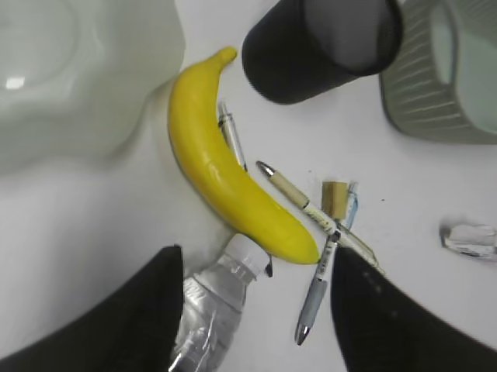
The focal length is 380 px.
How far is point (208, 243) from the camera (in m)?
0.290
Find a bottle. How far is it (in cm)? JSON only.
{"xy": [214, 291], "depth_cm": 25.3}
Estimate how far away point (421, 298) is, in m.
0.371
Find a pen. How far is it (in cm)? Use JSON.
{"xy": [347, 239], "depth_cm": 32.5}
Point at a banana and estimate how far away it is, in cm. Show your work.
Pixel: (204, 156)
Endpoints: (191, 67), (266, 250)
Apparent size = sqrt((266 - 191)^2 + (250 - 67)^2) = 198 px
Physical size: about 14.0 cm
Distance = focal length * physical size / apparent size = 380 * 14.0 / 198 = 26.9 cm
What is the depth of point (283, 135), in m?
0.321
